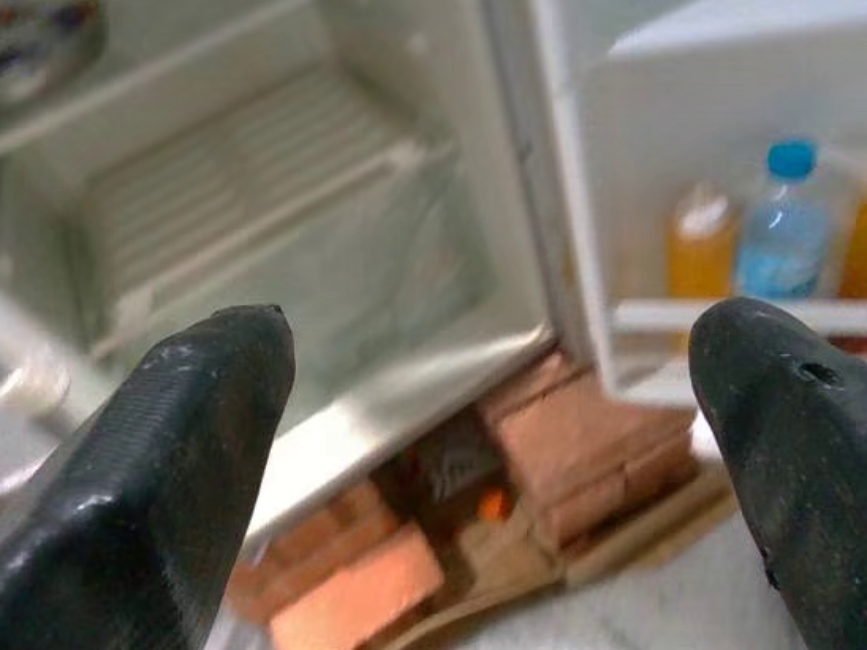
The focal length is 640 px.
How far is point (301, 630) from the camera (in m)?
0.738
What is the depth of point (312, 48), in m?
0.774
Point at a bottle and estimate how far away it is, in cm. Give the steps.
Pixel: (787, 226)
Edges: (747, 212), (831, 228)
Apparent size = √((831 − 747)² + (228 − 212)²) = 86 px
Actual size ≈ 5.9 cm
Depth = focal length × actual size / apparent size = 640 × 5.9 / 86 = 43.9 cm
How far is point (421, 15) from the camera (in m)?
0.530
